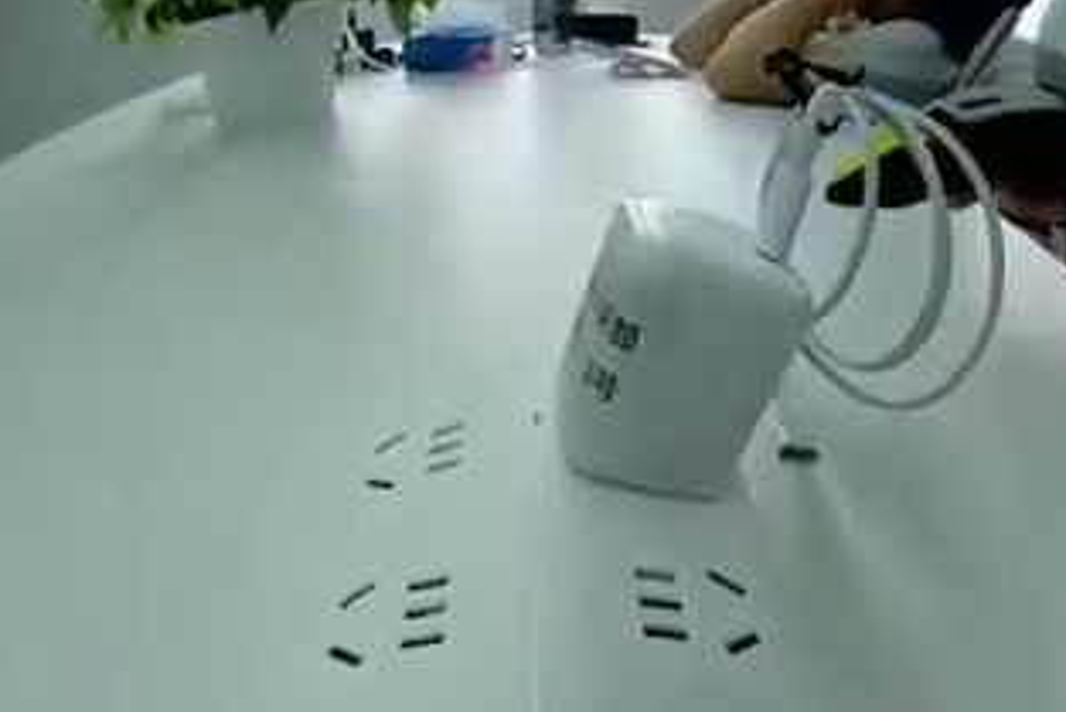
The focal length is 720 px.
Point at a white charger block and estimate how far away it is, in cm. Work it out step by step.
Location: (689, 325)
Edges: (576, 317), (774, 390)
Size in pixels = sqrt((774 - 576)^2 + (390 - 317)^2) = 211 px
Physical size: about 4.2 cm
Distance from the camera = focal length * physical size / size in pixels = 720 * 4.2 / 211 = 14.3 cm
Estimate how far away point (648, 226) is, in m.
0.129
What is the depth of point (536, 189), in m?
0.396
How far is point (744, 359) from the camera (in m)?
0.133
